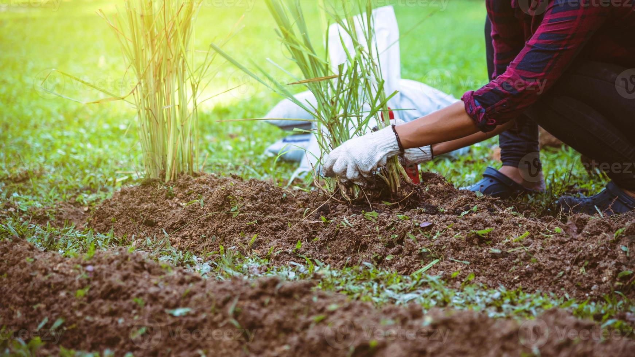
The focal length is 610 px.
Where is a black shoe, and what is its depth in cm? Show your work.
Pixel: (498, 185)
Opposite edges: (466, 188), (535, 191)
Apparent size = √((535 - 466)² + (191 - 188)²) = 69 px
Physical size ≈ 20.1 cm
Distance from the camera = focal length × physical size / apparent size = 610 × 20.1 / 69 = 177.7 cm
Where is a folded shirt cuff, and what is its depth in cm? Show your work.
Pixel: (477, 112)
Opposite edges: (464, 94), (491, 130)
Apparent size = √((491 - 464)² + (130 - 94)²) = 45 px
Physical size ≈ 10.5 cm
Distance from the camera = focal length × physical size / apparent size = 610 × 10.5 / 45 = 142.3 cm
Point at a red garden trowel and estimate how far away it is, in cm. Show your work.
Pixel: (411, 168)
Opposite edges: (388, 107), (418, 184)
Apparent size = √((418 - 388)² + (184 - 107)²) = 83 px
Physical size ≈ 21.4 cm
Distance from the camera = focal length × physical size / apparent size = 610 × 21.4 / 83 = 157.3 cm
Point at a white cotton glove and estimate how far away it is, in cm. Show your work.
Pixel: (361, 156)
Opposite edges: (324, 174), (396, 138)
Apparent size = √((396 - 324)² + (174 - 138)²) = 80 px
Physical size ≈ 19.1 cm
Distance from the camera = focal length × physical size / apparent size = 610 × 19.1 / 80 = 145.6 cm
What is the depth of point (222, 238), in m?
1.446
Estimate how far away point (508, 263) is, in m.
1.282
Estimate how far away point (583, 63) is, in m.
1.492
